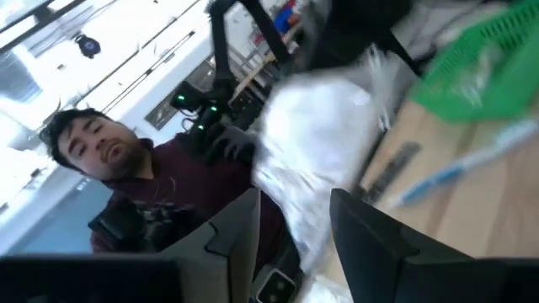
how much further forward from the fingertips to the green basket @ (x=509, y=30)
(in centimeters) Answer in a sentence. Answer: Looking down the gripper's axis, the fingertips are behind the green basket by 28.1cm.
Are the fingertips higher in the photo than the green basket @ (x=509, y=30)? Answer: No.
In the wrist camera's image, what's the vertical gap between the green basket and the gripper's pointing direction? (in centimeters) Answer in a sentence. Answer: In the eye-in-hand camera, the up/down gap between the gripper's aim and the green basket is 7.9cm up.
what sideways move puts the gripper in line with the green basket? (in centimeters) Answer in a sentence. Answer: The horizontal offset in the image from the tool tip to the green basket is 29.3cm to the right.
